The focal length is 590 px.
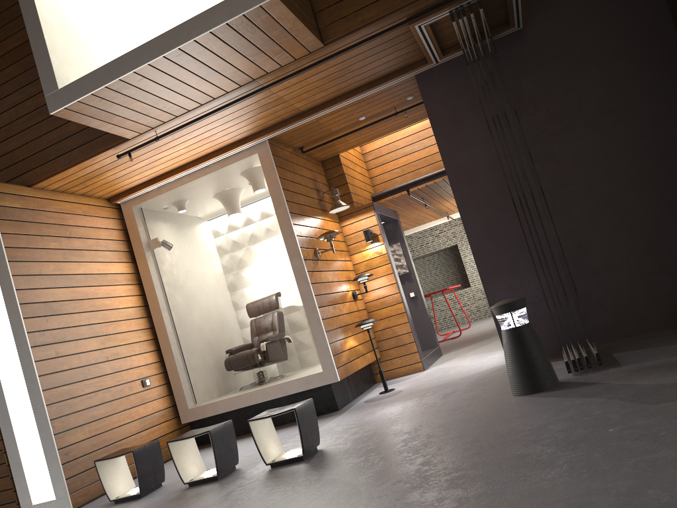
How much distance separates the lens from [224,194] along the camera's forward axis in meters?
7.39

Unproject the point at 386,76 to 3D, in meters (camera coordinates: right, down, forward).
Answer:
(0.47, -2.01, 5.70)

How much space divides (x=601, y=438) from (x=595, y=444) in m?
0.09

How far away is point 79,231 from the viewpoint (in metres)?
6.22

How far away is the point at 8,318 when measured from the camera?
5256mm

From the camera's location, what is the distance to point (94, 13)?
17.0 ft

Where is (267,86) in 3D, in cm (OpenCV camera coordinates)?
(-61, -167, 499)

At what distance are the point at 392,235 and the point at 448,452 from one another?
232 inches

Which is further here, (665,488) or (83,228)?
(83,228)

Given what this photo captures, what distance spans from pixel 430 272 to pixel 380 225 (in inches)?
346

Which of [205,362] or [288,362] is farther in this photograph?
[288,362]

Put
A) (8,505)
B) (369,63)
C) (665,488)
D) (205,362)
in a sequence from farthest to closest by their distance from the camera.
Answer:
1. (205,362)
2. (8,505)
3. (369,63)
4. (665,488)

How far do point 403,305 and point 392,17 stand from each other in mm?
3875

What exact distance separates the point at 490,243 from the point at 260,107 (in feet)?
8.43

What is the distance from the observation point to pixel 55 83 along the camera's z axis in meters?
4.46

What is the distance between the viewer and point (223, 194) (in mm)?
7393

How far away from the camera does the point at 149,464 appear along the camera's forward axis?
4.90 meters

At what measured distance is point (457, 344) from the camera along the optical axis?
996cm

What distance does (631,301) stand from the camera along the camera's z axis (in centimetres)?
533

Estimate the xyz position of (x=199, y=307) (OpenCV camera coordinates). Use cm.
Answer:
(-180, 32, 755)

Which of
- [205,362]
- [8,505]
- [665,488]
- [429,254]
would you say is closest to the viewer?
[665,488]

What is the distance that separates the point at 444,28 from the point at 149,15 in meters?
3.14
